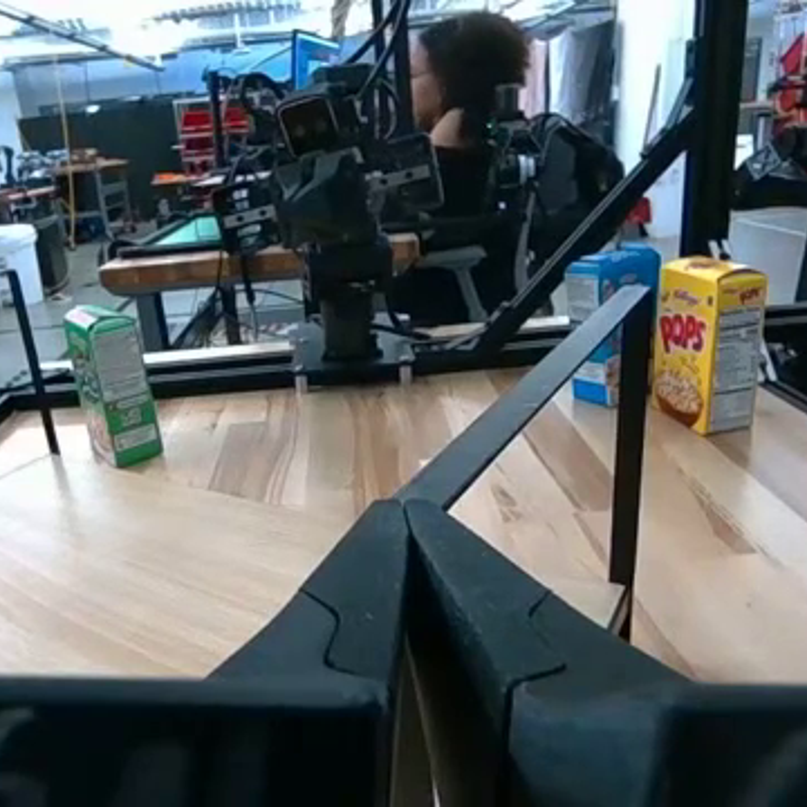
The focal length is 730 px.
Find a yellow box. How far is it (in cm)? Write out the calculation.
Location: (713, 290)
Opposite edges: (700, 433), (715, 261)
Apparent span = sqrt((715 - 700)^2 + (433 - 261)^2) = 173 px
Actual span ≈ 13.3 cm
Depth = focal length * actual span / apparent span = 730 * 13.3 / 173 = 56.1 cm
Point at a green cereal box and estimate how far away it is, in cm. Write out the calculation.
Location: (101, 337)
Opposite edges: (80, 391), (143, 376)
Apparent span = sqrt((143 - 80)^2 + (391 - 376)^2) = 65 px
Actual span ≈ 5.3 cm
Depth = focal length * actual span / apparent span = 730 * 5.3 / 65 = 59.5 cm
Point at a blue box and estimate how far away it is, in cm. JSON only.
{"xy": [610, 270], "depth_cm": 60.9}
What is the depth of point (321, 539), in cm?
39.9
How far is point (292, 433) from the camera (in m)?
0.65
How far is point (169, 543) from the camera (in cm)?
40.9
